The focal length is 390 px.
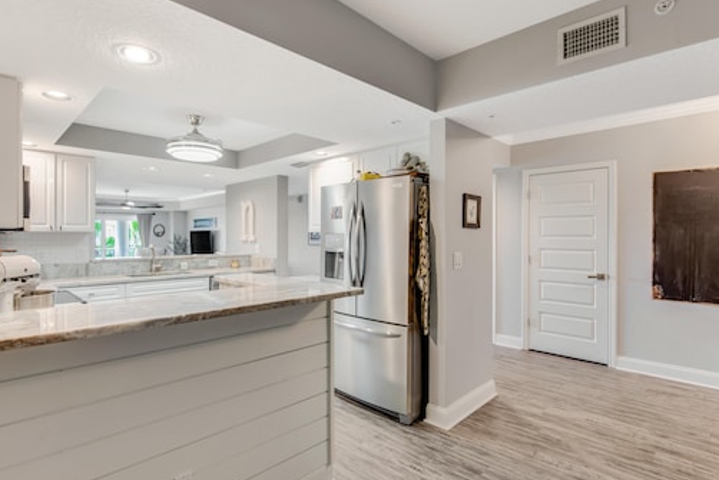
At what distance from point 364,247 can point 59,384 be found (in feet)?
7.30

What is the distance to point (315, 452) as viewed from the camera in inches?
85.0

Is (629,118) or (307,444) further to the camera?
(629,118)

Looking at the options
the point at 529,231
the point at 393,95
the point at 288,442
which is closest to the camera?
the point at 288,442

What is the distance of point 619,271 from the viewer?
13.9 ft

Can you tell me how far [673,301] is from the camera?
392 cm

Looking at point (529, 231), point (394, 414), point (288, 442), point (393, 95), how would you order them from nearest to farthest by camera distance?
point (288, 442)
point (393, 95)
point (394, 414)
point (529, 231)

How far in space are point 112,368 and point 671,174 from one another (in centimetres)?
481

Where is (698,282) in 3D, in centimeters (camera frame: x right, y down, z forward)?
(311, 40, 379)

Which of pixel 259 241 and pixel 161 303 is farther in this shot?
pixel 259 241

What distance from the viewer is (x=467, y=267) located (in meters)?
3.23

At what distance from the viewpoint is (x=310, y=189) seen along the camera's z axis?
15.2ft

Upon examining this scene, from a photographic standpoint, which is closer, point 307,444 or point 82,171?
point 307,444

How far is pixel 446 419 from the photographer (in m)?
2.95

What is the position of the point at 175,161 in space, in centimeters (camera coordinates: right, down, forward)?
(-226, -96, 457)

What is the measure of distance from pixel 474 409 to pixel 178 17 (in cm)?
332

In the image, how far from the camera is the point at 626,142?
13.7 feet

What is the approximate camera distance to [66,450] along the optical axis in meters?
1.28

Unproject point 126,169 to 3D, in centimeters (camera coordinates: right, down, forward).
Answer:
(-326, -98, 517)

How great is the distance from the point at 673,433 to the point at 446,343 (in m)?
1.70

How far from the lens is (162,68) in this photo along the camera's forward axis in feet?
6.57

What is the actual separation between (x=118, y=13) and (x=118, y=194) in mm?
8788

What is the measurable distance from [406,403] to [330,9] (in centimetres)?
265
